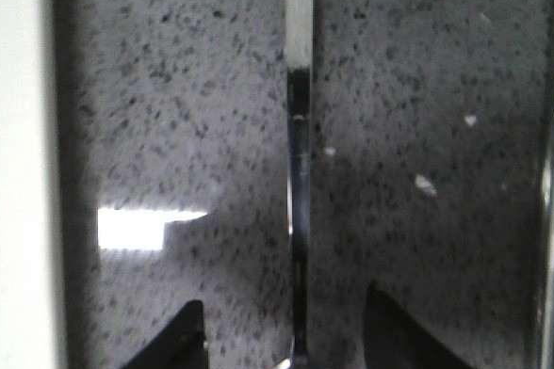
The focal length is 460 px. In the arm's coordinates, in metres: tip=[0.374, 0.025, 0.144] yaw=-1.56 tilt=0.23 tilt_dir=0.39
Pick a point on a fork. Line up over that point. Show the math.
Fork: at (299, 272)
Where the gripper would land: (295, 290)
Gap right in the picture: about 0.001 m
Gap up in the picture: about 0.006 m
Picture right, in the arm's axes = (cos(yaw), sin(yaw)) = (cos(-1.56), sin(-1.56)) = (0.011, -1.000)
Picture up, in the arm's axes = (-sin(yaw), cos(yaw)) = (1.000, 0.011)
Move = gap right * picture right + gap up * picture up = 0.001 * (0.011, -1.000) + 0.006 * (1.000, 0.011) = (0.006, -0.001) m
Goal = tip + move = (0.374, 0.025) + (0.006, -0.001) = (0.380, 0.024) m
Distance to move = sqrt(0.006^2 + (-0.001)^2) = 0.006 m
Lined up before moving (within 0.02 m)? 0.006 < 0.02, so yes
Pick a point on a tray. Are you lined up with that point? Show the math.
Tray: at (11, 177)
Where the gripper would land: (295, 290)
Gap right in the picture: about -0.089 m
Gap up in the picture: about 0.038 m
Picture right, in the arm's axes = (cos(yaw), sin(yaw)) = (cos(-1.56), sin(-1.56)) = (0.011, -1.000)
Picture up, in the arm's axes = (-sin(yaw), cos(yaw)) = (1.000, 0.011)
Move = gap right * picture right + gap up * picture up = -0.089 * (0.011, -1.000) + 0.038 * (1.000, 0.011) = (0.037, 0.089) m
Goal = tip + move = (0.374, 0.025) + (0.037, 0.089) = (0.411, 0.114) m
Distance to move = sqrt(0.037^2 + 0.089^2) = 0.096 m
Lined up (within 0.02 m)? 0.096 >= 0.02, so no
